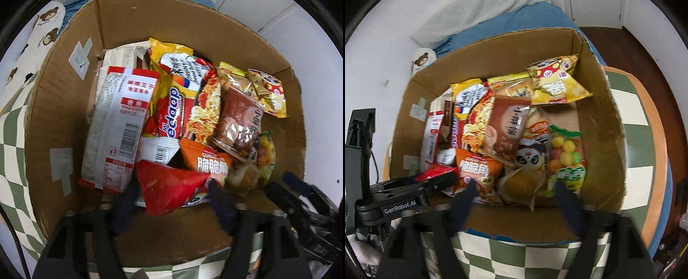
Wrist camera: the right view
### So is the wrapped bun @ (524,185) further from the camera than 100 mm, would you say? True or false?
True

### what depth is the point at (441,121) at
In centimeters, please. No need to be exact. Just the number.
21

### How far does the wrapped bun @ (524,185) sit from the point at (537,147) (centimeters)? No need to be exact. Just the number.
5

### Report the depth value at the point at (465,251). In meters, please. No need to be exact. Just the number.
0.24

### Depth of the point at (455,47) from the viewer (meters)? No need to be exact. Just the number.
0.89

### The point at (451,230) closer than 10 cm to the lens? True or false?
True

